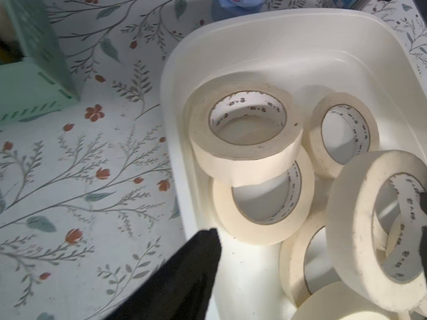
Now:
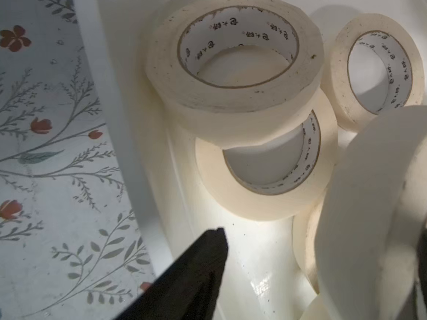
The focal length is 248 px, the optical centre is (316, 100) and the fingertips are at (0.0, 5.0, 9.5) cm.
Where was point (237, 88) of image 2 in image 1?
[247, 145]
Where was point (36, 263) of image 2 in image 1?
[85, 280]
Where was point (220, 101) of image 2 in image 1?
[236, 153]
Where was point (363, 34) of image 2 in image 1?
[333, 107]
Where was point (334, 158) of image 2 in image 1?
[312, 198]
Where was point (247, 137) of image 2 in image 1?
[251, 178]
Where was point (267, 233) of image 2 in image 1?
[260, 260]
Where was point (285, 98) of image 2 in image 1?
[277, 151]
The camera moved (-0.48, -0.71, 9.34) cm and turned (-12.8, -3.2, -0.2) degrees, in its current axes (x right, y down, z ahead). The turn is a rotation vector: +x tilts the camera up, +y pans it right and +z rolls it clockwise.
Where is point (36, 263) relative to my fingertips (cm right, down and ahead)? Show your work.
Same point in image 1: (85, 280)
Lens distortion: small
With the camera's turn undone = (85, 280) rotated by (12.8, 3.2, 0.2) degrees = (134, 200)
Parallax in x = 134 − 36 = 98 px
Pixels from centre = 134 − 316 = -182 px
Depth = (focal length × move right − pixels from centre × move ahead) / parallax = (248 × (-0.48) − (-182) × 9.34) / 98 = (-119.04 − (-1699.88)) / 98 = 1580.84 / 98 = 16.1 cm
Right of the camera ≈ -18.2 cm
Down from the camera ≈ 10.0 cm
Offset = (right, down, depth) − fingertips = (-18.2, 10.0, 16.1) − (0.0, 5.0, 9.5) = (-18.2, 5.0, 6.6) cm
Would closing now pinch that exact spot? no
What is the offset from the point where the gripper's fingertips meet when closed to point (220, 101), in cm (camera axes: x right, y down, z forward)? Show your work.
Same point in image 1: (236, 153)
Lens distortion: small
With the camera's turn undone = (236, 153) rotated by (12.8, 3.2, 0.2) degrees = (253, 96)
Parallax in x = 253 − 220 = 33 px
Pixels from centre = 253 − 316 = -63 px
Depth = (focal length × move right − pixels from centre × move ahead) / parallax = (248 × (-0.48) − (-63) × 9.34) / 33 = (-119.04 − (-588.42)) / 33 = 469.38 / 33 = 14.2 cm
Right of the camera = (x − centre x) × depth / focal length = (220 − 316) × 14.2 / 248 = -5.5 cm
Down from the camera = (y − centre y) × depth / focal length = (101 − 100) × 14.2 / 248 = 0.1 cm
Offset = (right, down, depth) − fingertips = (-5.5, 0.1, 14.2) − (0.0, 5.0, 9.5) = (-5.5, -4.9, 4.7) cm
Would closing now pinch that exact spot? no
